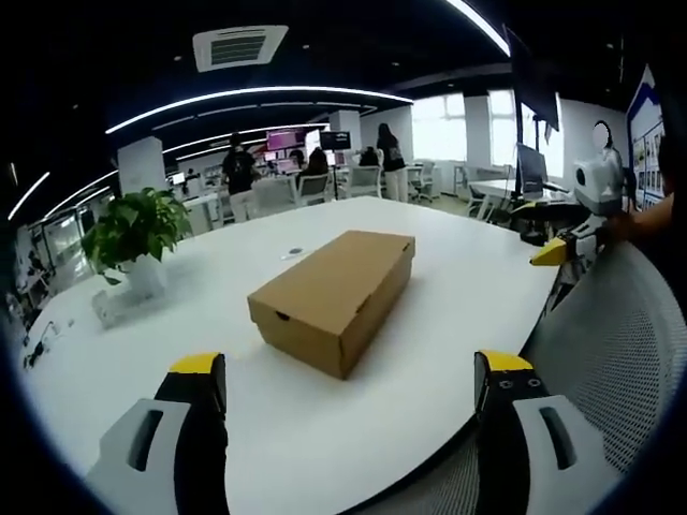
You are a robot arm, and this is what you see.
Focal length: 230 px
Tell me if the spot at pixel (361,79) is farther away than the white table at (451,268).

Yes

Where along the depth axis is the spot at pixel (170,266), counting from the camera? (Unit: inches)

24.9 in

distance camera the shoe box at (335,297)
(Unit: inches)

11.1 in

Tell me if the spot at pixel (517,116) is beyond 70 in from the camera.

No

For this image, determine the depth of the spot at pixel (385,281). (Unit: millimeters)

326 mm

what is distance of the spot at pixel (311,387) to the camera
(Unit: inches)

9.9 in

